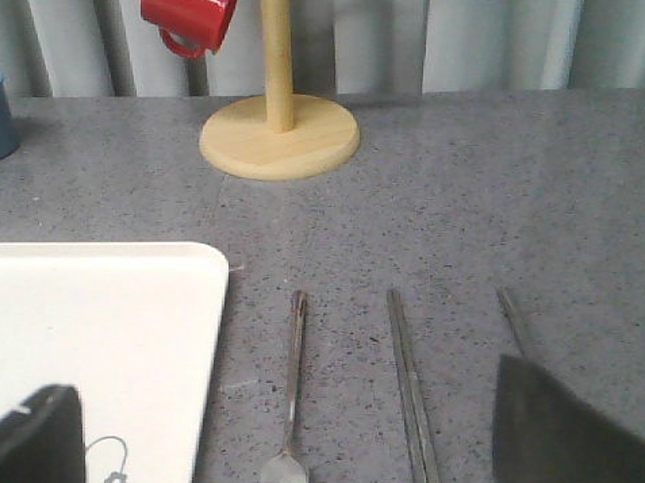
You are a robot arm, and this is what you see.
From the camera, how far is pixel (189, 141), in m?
I'd estimate 0.620 meters.
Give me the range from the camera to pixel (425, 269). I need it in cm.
About 46.9 centimeters from the camera.
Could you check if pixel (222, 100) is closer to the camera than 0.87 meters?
yes
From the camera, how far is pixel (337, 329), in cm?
The camera is 42.2 centimeters from pixel (337, 329).
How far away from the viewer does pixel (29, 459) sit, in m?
0.090 meters.
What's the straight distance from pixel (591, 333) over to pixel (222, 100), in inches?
About 16.9 inches, straight-line.
